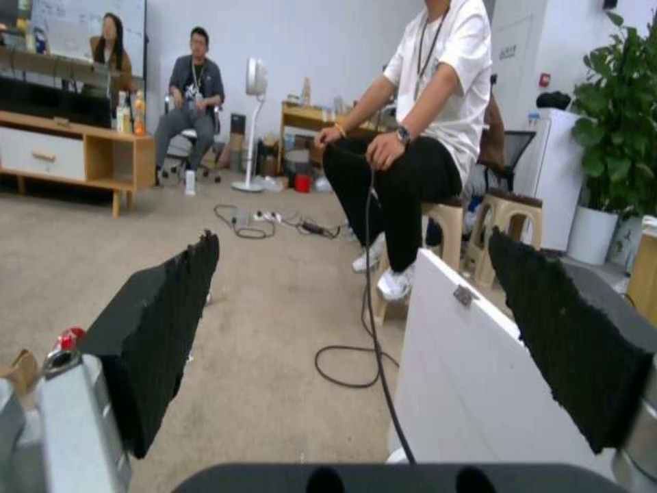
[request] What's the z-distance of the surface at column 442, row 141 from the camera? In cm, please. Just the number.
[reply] 130.1
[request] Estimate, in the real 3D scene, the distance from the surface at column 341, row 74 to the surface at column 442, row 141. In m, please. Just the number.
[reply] 3.944
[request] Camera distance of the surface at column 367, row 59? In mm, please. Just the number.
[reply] 4925
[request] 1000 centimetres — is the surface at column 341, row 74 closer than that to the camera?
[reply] yes
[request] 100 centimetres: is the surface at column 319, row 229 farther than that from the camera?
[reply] yes
